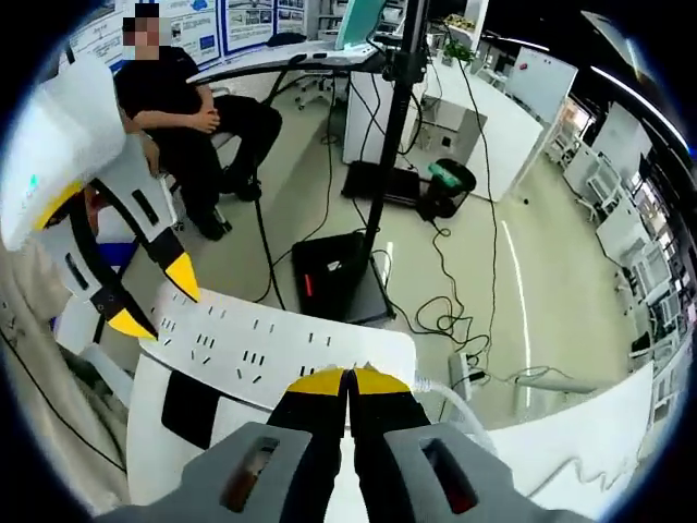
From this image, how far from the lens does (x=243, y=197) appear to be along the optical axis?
4.084ft

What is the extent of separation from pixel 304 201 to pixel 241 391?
126.6 centimetres

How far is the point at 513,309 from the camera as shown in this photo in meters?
0.995

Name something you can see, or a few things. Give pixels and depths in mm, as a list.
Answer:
- power strip (261, 343): 146 mm
- black box (338, 278): 949 mm
- stand pole (387, 142): 445 mm

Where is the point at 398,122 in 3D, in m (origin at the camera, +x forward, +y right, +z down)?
(0.396, 0.102, -0.290)

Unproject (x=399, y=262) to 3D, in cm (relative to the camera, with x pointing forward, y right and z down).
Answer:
(110.0, 25.0, -1.4)

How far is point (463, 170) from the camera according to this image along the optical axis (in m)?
1.112

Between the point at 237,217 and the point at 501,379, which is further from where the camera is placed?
the point at 237,217

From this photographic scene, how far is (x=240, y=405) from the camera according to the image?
0.130m

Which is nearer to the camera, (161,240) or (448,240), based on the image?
(161,240)

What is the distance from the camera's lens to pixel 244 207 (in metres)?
1.244

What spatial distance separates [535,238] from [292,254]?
1.711 metres

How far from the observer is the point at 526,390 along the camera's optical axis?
760mm

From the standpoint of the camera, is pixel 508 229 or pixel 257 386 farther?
pixel 508 229

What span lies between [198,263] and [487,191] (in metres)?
1.904

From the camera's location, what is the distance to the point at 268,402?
0.404 feet

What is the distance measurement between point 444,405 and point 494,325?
0.481m

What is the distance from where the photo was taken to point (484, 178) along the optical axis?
1292 mm
